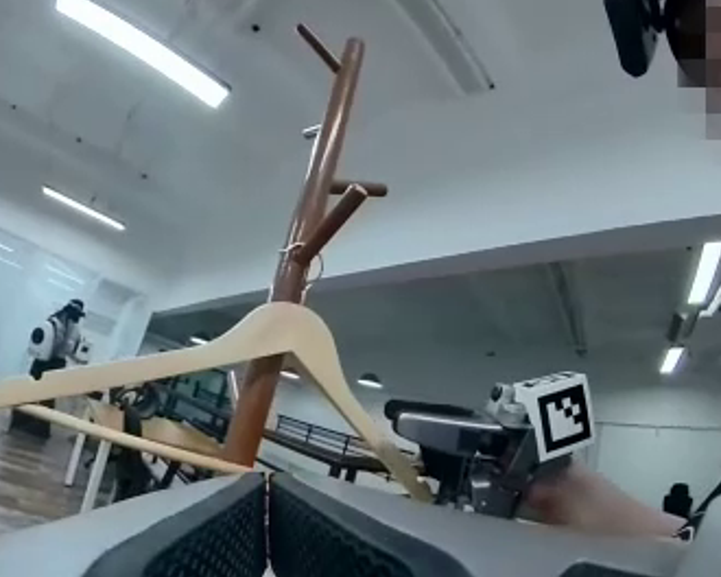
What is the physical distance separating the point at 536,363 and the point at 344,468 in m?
5.105

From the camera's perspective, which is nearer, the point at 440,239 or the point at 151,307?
the point at 440,239

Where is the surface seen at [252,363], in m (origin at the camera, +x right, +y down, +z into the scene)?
(-0.097, 0.069, 0.285)

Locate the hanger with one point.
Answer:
(278, 342)

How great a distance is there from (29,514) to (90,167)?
15.447 ft

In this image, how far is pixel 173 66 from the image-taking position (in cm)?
154.2

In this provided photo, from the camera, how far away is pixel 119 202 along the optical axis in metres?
4.427

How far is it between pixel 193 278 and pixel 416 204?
351.8 cm

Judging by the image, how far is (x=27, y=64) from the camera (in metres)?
2.037

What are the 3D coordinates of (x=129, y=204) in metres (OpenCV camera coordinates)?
(-3.727, -1.509, 4.531)

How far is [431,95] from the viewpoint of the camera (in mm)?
2435

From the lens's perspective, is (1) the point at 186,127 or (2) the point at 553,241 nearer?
(2) the point at 553,241

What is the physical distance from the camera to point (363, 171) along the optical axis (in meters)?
2.692

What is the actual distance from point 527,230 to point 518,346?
4.826m

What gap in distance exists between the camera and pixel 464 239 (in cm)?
189.2

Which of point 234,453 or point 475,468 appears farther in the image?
point 475,468

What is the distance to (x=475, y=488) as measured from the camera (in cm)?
29.1

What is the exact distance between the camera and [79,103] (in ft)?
8.827
